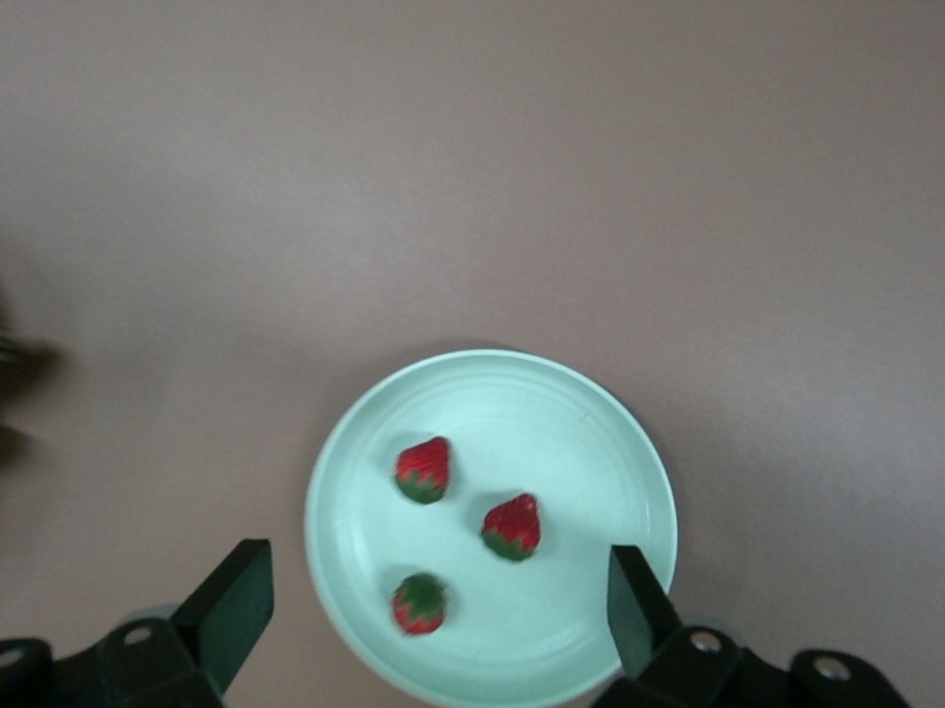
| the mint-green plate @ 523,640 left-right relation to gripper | right |
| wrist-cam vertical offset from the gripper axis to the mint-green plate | down by 4 inches |
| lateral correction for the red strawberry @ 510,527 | right |
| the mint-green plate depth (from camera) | 13 inches |
